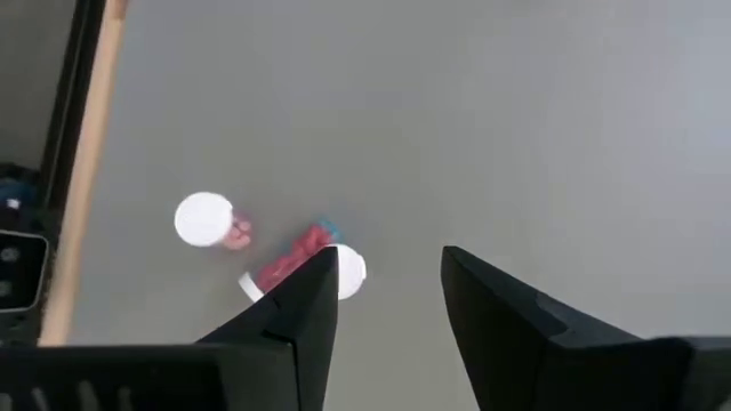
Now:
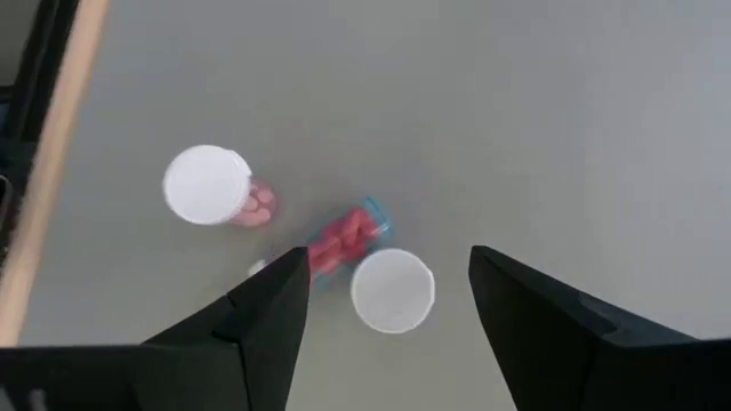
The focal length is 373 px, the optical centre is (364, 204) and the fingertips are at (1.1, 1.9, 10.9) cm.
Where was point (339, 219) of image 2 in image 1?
[303, 234]
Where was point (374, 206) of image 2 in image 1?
[327, 222]
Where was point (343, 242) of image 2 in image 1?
[306, 250]
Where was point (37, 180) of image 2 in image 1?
[65, 239]
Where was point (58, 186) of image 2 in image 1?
[83, 240]
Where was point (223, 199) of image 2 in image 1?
[215, 228]
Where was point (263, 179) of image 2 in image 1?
[242, 213]
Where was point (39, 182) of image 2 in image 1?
[67, 240]
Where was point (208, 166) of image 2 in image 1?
[203, 206]
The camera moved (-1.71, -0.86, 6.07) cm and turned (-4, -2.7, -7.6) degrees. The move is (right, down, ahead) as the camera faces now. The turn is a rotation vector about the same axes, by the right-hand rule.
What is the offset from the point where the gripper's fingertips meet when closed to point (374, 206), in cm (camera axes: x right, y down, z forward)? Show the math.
Same point in image 1: (327, 222)
Lens distortion: small
Corrected for the turn = (327, 222) rotated by (4, 2.7, 7.6) degrees = (344, 192)
Disparity in x = 344 − 374 = -30 px
Pixels from centre = 344 − 364 = -20 px
Depth = (focal length × move right − pixels from centre × move ahead) ÷ disparity = (373 × (-1.71) − (-20) × 6.07) ÷ (-30) = (-637.83 − (-121.4)) ÷ (-30) = -516.43 ÷ (-30) = 17.2 cm
Right of the camera = (x − centre x) × depth ÷ focal length = (374 − 364) × 17.2 ÷ 373 = 0.5 cm
Down from the camera = (y − centre y) × depth ÷ focal length = (206 − 204) × 17.2 ÷ 373 = 0.1 cm
From the fingertips = (right, down, depth) − fingertips = (0.5, 0.1, 17.2) − (1.1, 1.9, 10.9) = (-0.6, -1.8, 6.3) cm
Between the fingers? no
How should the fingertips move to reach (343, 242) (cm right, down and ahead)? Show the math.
Same point in image 1: (306, 250)
Lens distortion: small
Corrected for the turn = (306, 250) rotated by (4, 2.7, 7.6) degrees = (320, 217)
Disparity in y = 217 − 242 = -25 px
Pixels from centre = 217 − 204 = 13 px
Depth = (focal length × move down − pixels from centre × move ahead) ÷ disparity = (373 × (-0.86) − 13 × 6.07) ÷ (-25) = (-320.78 − 78.91) ÷ (-25) = -399.69 ÷ (-25) = 16.0 cm
Right of the camera = (x − centre x) × depth ÷ focal length = (343 − 364) × 16.0 ÷ 373 = -0.9 cm
Down from the camera = (y − centre y) × depth ÷ focal length = (242 − 204) × 16.0 ÷ 373 = 1.6 cm
From the fingertips = (right, down, depth) − fingertips = (-0.9, 1.6, 16.0) − (1.1, 1.9, 10.9) = (-2.0, -0.3, 5.1) cm
Between the fingers? no
